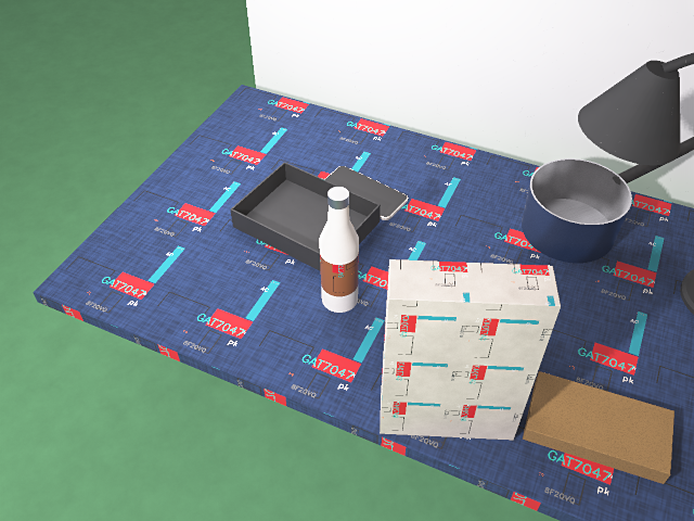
> the box @ (601, 427) vs the phone @ (369, 190), which is further away
the phone
> How much greater is the camera distance to the point at (335, 172) than to the point at (535, 342)?
0.55 m
> Between the point at (395, 40) and the point at (133, 113), what's closest to the camera?
the point at (395, 40)
